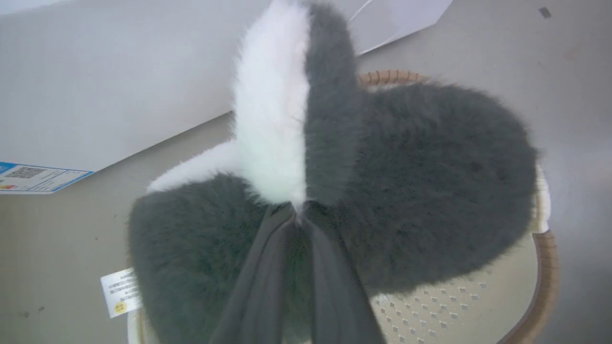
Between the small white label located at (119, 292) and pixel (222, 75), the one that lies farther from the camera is the small white label located at (119, 292).
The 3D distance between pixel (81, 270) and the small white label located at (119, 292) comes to 0.079 meters.
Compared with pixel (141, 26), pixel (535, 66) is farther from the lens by 0.199 meters.
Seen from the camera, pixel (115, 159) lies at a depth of 0.326 meters.
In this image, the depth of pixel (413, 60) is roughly 0.362 meters.
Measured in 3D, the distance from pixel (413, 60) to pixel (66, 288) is 0.644 meters.
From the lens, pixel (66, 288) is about 0.340 meters away.
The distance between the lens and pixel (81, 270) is 0.343 meters.
